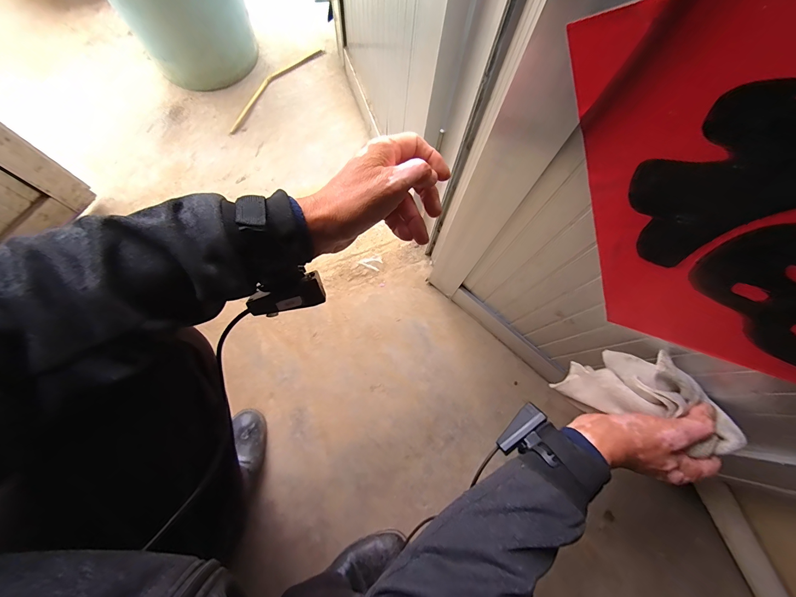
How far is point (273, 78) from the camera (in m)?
0.892
